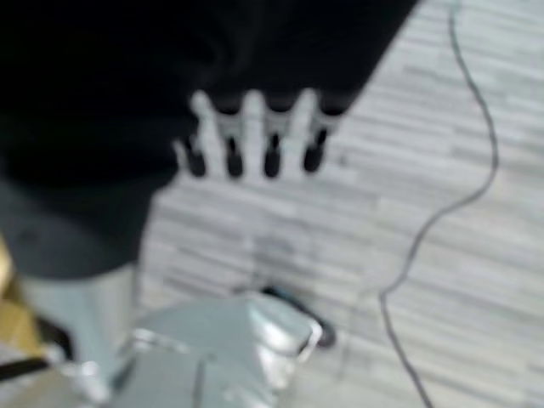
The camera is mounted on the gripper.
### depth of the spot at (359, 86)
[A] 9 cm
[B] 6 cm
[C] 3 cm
A

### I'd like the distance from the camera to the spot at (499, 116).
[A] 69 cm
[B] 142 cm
A

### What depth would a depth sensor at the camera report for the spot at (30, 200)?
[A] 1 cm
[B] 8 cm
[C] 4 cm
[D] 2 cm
B

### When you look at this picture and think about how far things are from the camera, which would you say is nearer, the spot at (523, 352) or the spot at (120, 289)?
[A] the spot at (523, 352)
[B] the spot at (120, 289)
B

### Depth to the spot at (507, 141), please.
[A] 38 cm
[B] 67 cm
B

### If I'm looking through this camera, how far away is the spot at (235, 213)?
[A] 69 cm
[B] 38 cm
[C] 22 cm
A

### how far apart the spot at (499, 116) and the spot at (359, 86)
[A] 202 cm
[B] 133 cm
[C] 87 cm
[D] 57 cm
C

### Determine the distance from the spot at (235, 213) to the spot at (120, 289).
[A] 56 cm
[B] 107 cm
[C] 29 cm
A

